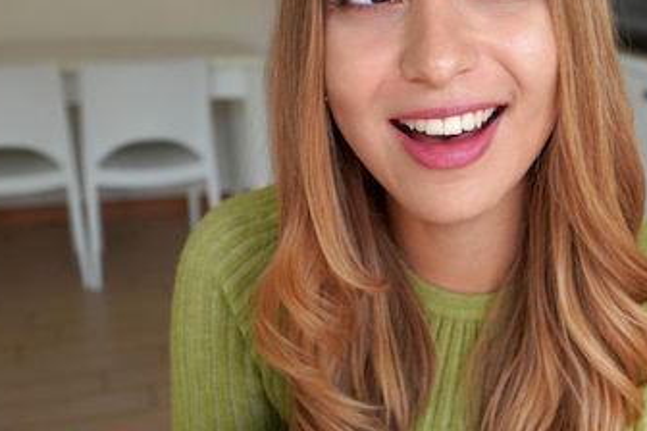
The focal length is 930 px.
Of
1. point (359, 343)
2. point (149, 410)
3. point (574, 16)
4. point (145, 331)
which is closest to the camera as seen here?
point (574, 16)

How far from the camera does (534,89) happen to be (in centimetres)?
72

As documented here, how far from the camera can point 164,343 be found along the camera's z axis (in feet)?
9.86

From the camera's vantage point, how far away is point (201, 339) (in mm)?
916

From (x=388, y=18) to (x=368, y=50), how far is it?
3 cm

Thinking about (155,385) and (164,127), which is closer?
(155,385)

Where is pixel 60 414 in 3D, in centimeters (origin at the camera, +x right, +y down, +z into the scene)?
(-70, 54, 256)

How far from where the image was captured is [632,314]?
767 mm

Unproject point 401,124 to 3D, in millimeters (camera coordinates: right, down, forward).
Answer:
(61, -72, 731)

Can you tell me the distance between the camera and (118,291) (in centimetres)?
350

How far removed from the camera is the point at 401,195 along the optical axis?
745mm

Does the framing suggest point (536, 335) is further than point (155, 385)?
No

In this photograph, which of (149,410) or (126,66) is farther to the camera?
(126,66)

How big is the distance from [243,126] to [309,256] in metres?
3.50

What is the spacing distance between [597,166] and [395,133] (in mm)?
174

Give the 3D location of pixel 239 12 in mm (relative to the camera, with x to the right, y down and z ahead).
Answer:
(-381, -939, 4435)

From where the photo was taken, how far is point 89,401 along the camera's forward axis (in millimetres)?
2636

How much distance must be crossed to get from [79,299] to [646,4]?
2.51 metres

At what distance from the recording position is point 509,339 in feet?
2.71

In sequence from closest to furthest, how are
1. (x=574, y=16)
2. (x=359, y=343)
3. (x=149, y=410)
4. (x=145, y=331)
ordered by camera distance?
(x=574, y=16) < (x=359, y=343) < (x=149, y=410) < (x=145, y=331)

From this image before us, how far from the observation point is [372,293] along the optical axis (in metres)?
0.83

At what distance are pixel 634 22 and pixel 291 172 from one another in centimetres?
337

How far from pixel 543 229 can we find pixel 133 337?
242 cm
